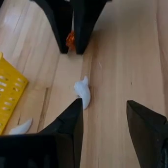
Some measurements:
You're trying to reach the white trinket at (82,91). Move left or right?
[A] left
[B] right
A
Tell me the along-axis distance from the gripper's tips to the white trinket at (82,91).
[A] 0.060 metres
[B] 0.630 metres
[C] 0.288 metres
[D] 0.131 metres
A
